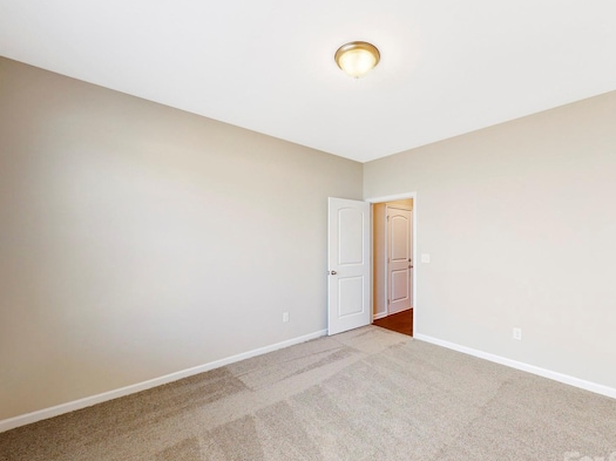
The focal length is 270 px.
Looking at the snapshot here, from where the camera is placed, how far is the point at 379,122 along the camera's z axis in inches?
118

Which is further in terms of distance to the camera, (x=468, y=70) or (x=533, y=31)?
(x=468, y=70)

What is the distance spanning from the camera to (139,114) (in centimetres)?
251

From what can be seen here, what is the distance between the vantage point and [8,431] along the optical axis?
190cm

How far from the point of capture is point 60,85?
218 cm

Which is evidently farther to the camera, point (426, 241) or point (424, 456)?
point (426, 241)

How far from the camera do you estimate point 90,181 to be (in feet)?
7.39

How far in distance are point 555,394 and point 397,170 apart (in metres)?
3.00

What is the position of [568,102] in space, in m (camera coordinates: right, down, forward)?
(2.43, -1.18, 2.56)

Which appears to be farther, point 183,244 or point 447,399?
point 183,244

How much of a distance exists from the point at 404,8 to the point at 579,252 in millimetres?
2597

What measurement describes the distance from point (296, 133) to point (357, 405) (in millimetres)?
2882

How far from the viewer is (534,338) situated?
2709mm

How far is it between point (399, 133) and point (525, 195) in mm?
1479

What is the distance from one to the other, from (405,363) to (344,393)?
953 millimetres

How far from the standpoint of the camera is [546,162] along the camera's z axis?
2689 millimetres

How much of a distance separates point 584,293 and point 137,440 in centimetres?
382

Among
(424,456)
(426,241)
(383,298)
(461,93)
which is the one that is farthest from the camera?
(383,298)

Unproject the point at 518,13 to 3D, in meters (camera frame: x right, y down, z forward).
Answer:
(1.19, -1.22, 1.57)

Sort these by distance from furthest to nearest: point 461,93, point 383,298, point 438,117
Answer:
point 383,298 → point 438,117 → point 461,93

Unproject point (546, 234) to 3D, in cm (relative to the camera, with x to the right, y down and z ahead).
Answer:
(235, 4, 267)

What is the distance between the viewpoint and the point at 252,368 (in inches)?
111

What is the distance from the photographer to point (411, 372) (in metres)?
2.72
